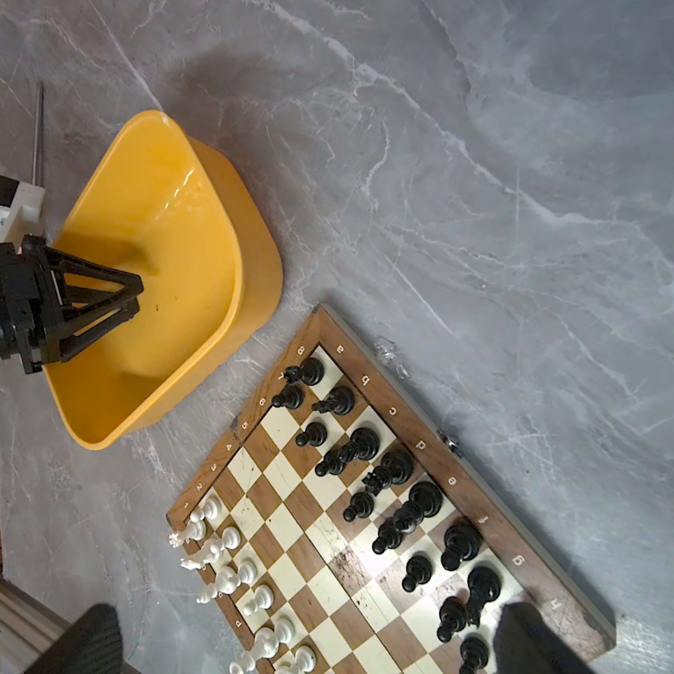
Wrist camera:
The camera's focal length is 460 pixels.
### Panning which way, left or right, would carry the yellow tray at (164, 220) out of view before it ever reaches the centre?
Right

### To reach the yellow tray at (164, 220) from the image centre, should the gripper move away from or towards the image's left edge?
Towards

